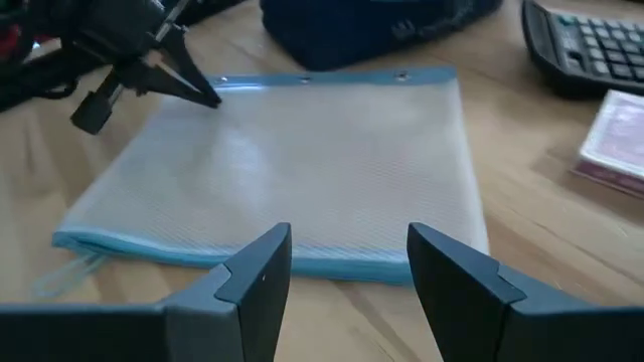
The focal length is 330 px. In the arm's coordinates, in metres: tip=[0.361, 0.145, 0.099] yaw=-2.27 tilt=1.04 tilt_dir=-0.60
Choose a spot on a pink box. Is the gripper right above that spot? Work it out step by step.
Pink box: pixel (611, 152)
Spot straight below the gripper: (368, 329)
Error right in the picture ≈ 0.180 m
Error up in the picture ≈ 0.107 m
Picture right, in the arm's axes = (cos(yaw), sin(yaw)) = (cos(-2.27), sin(-2.27)) = (-0.644, -0.765)
Picture up, in the arm's axes = (-sin(yaw), cos(yaw)) = (0.765, -0.644)
Move = error right × picture right + error up × picture up = 0.180 × (-0.644, -0.765) + 0.107 × (0.765, -0.644) = (-0.034, -0.207) m
New position = tip + move = (0.361, 0.145) + (-0.034, -0.207) = (0.327, -0.062) m
Distance to move = √((-0.034)² + (-0.207)²) = 0.210 m
Lined up (within 0.02 m)? 0.210 ≥ 0.02, so no
